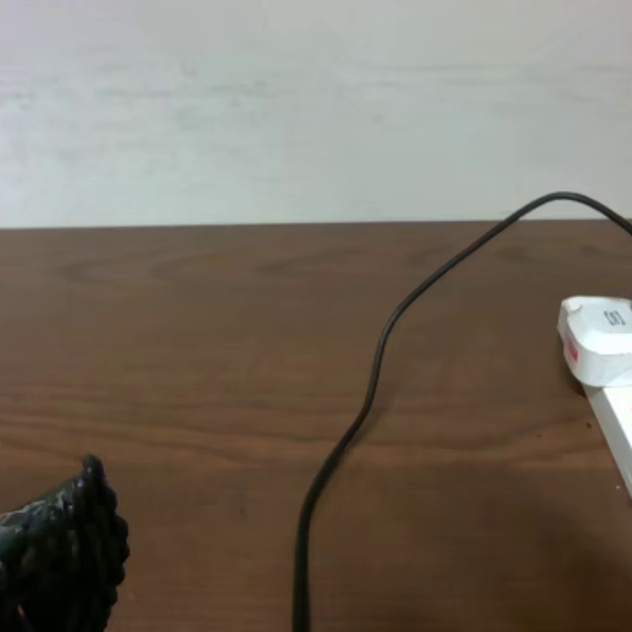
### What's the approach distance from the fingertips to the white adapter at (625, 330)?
223 millimeters

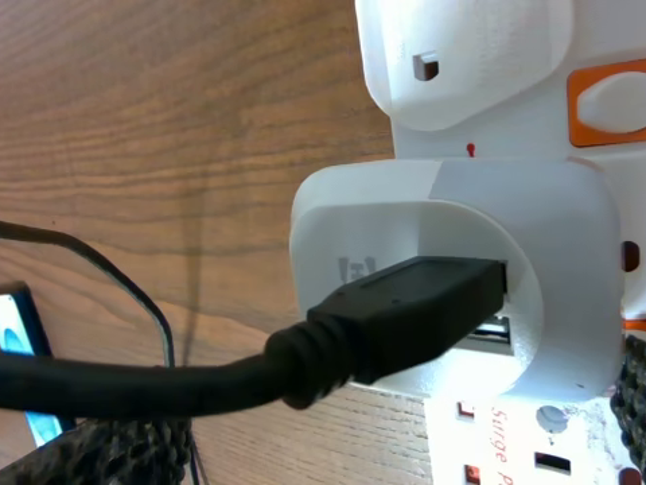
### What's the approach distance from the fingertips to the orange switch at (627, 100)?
16 millimeters

